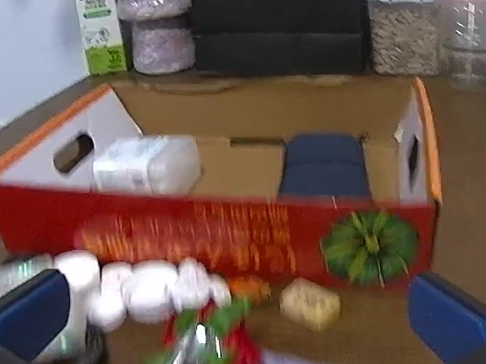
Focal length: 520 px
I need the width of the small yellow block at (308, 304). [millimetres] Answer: The small yellow block at (308, 304): about 37 millimetres.
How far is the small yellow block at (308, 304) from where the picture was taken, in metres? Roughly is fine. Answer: It's roughly 0.30 metres from the lens.
